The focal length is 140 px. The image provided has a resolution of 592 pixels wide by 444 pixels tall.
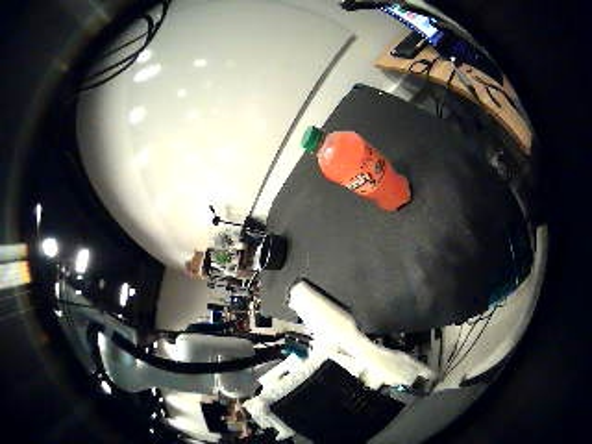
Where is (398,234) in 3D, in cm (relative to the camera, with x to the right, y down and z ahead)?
(19.5, 2.8, 22.4)

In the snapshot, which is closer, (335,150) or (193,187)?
(335,150)

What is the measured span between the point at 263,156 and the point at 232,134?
26.0cm

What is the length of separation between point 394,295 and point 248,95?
996mm

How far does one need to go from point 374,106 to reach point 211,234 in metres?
2.173

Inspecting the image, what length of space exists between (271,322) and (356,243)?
3.032 m

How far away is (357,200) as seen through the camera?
0.348m

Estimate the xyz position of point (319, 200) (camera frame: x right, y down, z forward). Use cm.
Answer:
(9.7, -7.0, 53.4)

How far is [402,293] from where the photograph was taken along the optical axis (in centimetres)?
18.2

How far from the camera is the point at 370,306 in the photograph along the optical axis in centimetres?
22.6

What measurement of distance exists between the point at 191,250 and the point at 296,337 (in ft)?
9.637

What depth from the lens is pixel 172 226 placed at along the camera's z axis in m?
1.748

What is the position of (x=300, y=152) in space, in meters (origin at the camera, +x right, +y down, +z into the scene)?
(0.045, -0.441, 0.884)

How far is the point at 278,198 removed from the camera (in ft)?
3.686

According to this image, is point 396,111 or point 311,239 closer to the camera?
point 396,111

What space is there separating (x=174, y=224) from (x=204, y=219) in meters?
0.688

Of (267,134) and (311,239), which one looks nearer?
(311,239)

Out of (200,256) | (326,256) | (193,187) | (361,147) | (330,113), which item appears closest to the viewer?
(361,147)

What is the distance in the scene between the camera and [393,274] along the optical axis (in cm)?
21.1

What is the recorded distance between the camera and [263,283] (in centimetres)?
85.7

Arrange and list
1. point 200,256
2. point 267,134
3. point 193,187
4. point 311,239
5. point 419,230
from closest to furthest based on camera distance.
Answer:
point 419,230 → point 311,239 → point 267,134 → point 193,187 → point 200,256

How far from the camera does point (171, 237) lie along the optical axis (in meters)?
2.085

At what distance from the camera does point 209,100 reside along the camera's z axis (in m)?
0.585
